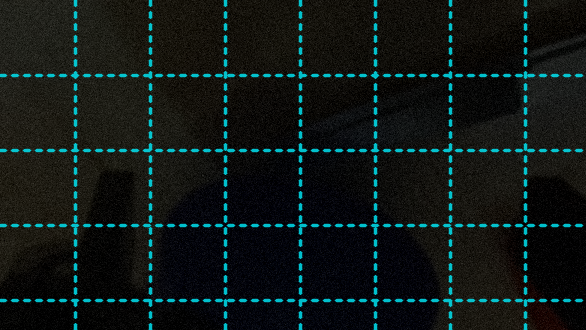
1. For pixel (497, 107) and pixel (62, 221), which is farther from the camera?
Pixel (62, 221)
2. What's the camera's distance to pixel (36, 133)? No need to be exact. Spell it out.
Eighteen centimetres
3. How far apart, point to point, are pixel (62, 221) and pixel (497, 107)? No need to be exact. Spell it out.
Twelve centimetres
